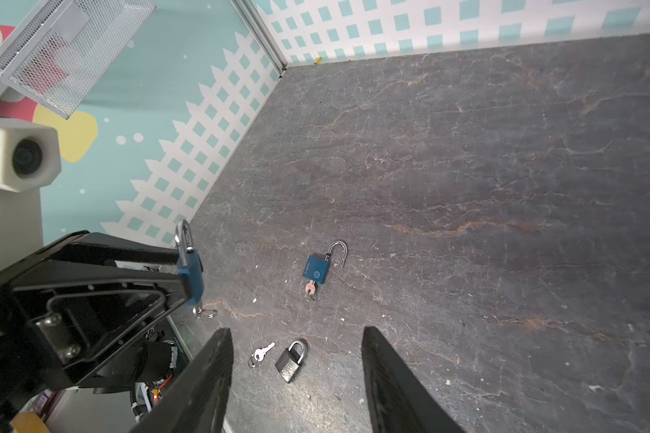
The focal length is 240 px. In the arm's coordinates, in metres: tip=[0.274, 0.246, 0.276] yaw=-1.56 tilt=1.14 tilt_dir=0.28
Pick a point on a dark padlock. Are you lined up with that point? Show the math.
Dark padlock: pixel (287, 366)
Going straight down, the gripper lands at: (410, 369)
Gap right in the image ≈ -0.164 m
Gap up in the image ≈ 0.008 m
Image right, in the arm's axes = (cos(yaw), sin(yaw)) = (cos(-1.56), sin(-1.56)) = (0.011, -1.000)
Image up, in the arm's axes = (-sin(yaw), cos(yaw)) = (1.000, 0.011)
Move = gap right × image right + gap up × image up = -0.164 × (0.011, -1.000) + 0.008 × (1.000, 0.011) = (0.006, 0.164) m
Target = tip + move = (0.274, 0.246) + (0.006, 0.164) = (0.280, 0.410) m
Distance to move = √(0.006² + 0.164²) = 0.164 m
Lined up (within 0.02 m)? 0.164 ≥ 0.02, so no
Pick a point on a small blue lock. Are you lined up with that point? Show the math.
Small blue lock: pixel (316, 265)
Going straight down, the gripper lands at: (410, 369)
Gap right in the image ≈ -0.107 m
Gap up in the image ≈ 0.137 m
Image right, in the arm's axes = (cos(yaw), sin(yaw)) = (cos(-1.56), sin(-1.56)) = (0.011, -1.000)
Image up, in the arm's axes = (-sin(yaw), cos(yaw)) = (1.000, 0.011)
Move = gap right × image right + gap up × image up = -0.107 × (0.011, -1.000) + 0.137 × (1.000, 0.011) = (0.136, 0.109) m
Target = tip + move = (0.274, 0.246) + (0.136, 0.109) = (0.410, 0.355) m
Distance to move = √(0.136² + 0.109²) = 0.174 m
Lined up (within 0.02 m)? 0.174 ≥ 0.02, so no
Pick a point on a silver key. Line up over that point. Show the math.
Silver key: pixel (261, 352)
Going straight down, the gripper lands at: (410, 369)
Gap right in the image ≈ -0.221 m
Gap up in the image ≈ 0.027 m
Image right, in the arm's axes = (cos(yaw), sin(yaw)) = (cos(-1.56), sin(-1.56)) = (0.011, -1.000)
Image up, in the arm's axes = (-sin(yaw), cos(yaw)) = (1.000, 0.011)
Move = gap right × image right + gap up × image up = -0.221 × (0.011, -1.000) + 0.027 × (1.000, 0.011) = (0.025, 0.221) m
Target = tip + move = (0.274, 0.246) + (0.025, 0.221) = (0.299, 0.467) m
Distance to move = √(0.025² + 0.221²) = 0.222 m
Lined up before moving (within 0.02 m)? 0.222 ≥ 0.02, so no
